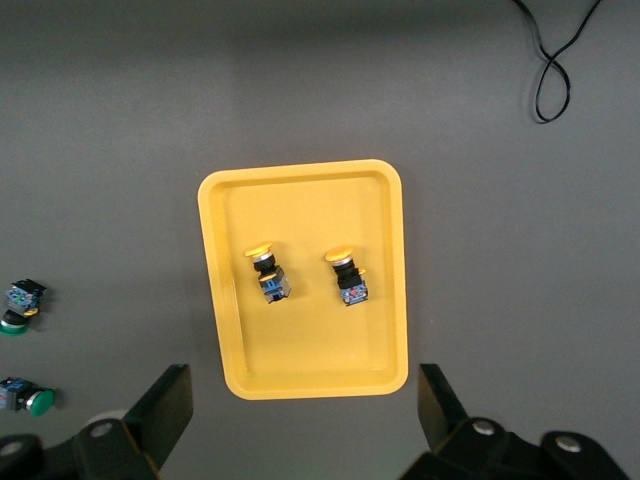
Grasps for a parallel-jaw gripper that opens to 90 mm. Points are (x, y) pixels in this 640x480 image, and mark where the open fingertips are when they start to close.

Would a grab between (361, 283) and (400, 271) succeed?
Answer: No

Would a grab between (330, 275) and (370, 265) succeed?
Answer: Yes

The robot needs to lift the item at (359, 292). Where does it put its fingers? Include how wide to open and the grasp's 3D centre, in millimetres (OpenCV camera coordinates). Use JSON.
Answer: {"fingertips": [[330, 279], [371, 264]], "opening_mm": 60, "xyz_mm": [39, 43, 542]}

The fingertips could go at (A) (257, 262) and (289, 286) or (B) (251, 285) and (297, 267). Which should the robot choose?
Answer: B

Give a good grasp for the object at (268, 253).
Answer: [[253, 275], [288, 264]]

